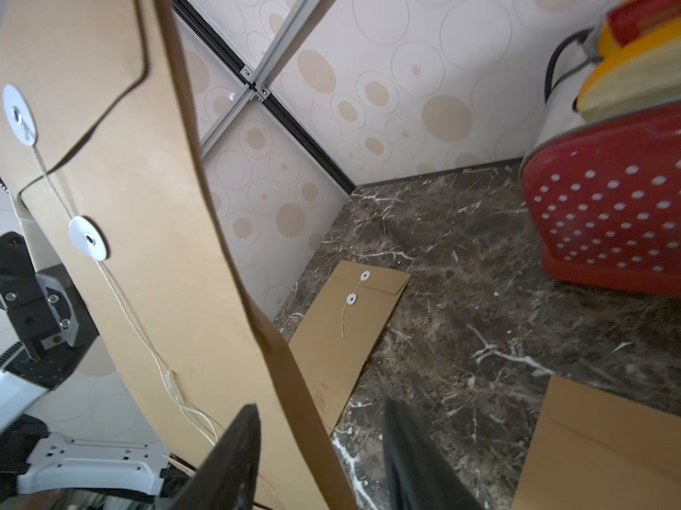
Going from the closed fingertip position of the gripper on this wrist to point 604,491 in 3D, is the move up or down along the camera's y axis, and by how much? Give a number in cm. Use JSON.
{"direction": "down", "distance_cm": 13.7}

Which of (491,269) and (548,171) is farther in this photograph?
(491,269)

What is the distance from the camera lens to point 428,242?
576 millimetres

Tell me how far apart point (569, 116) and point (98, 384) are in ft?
3.269

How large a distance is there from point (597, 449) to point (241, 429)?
345 mm

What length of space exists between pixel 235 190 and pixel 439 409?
0.714 m

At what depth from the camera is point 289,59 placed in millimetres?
679

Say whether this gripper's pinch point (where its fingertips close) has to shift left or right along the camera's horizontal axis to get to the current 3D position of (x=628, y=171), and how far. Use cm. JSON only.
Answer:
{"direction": "right", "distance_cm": 22.2}

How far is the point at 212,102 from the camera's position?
2.500 ft

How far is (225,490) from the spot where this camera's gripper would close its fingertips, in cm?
3.9

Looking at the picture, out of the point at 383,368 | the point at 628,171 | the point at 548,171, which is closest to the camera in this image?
the point at 628,171

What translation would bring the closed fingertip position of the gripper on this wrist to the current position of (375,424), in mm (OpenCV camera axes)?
(56, 189, 342)

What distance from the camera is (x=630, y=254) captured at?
28.6 cm

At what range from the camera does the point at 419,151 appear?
2.311 ft

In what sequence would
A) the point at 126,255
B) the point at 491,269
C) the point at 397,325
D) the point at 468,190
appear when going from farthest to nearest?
the point at 468,190 > the point at 397,325 > the point at 491,269 > the point at 126,255

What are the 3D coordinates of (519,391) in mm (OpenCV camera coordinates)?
(203, 146, 342)

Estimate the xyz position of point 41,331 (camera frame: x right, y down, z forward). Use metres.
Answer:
(-0.262, 0.062, 0.233)

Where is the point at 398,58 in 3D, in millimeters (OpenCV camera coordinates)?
(106, -342, 538)

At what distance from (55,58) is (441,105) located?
1.965ft

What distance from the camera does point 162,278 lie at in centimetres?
13.6

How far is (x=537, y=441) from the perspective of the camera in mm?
302

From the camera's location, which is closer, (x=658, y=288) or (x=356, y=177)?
(x=658, y=288)

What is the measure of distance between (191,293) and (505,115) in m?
0.588

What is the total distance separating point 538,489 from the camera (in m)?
0.283

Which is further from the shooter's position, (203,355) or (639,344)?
(639,344)

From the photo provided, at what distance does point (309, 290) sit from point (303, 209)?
0.923 ft

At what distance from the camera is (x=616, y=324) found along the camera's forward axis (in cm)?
31.9
